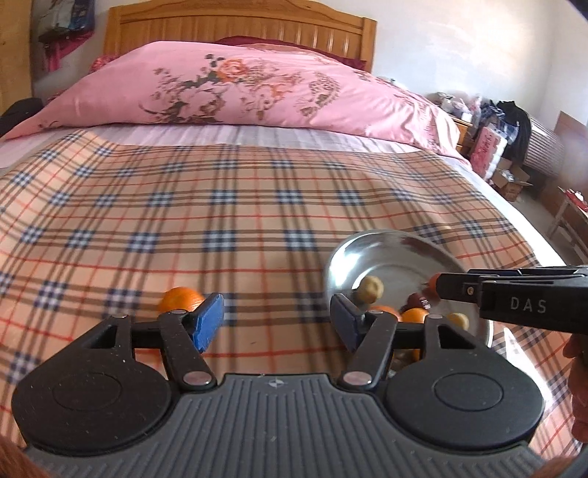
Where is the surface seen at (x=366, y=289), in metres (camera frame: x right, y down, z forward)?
(0.088, 0.058, 0.266)

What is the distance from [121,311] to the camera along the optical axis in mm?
232

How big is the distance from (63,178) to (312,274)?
1.571 ft

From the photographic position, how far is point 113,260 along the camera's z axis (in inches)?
11.12

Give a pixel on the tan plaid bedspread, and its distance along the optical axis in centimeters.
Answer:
(221, 221), 35.8 centimeters

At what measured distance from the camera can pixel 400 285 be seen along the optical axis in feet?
0.99

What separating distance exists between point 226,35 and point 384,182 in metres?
1.69

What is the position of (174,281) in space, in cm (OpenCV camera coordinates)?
(-11.3, 5.2, 27.4)

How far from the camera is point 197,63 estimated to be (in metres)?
0.66

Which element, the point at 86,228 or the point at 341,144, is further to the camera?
the point at 341,144

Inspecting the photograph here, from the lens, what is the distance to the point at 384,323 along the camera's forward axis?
8.7cm

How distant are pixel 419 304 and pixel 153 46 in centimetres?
95.2

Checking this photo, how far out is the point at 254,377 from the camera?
6.0 centimetres

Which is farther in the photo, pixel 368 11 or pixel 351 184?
pixel 368 11

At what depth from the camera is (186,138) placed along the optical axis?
630 millimetres

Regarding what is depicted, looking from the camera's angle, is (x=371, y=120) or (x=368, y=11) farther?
(x=368, y=11)

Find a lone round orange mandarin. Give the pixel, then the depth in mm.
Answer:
[181, 299], 222 mm

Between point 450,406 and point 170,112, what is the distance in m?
0.79

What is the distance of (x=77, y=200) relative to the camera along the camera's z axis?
0.37 metres
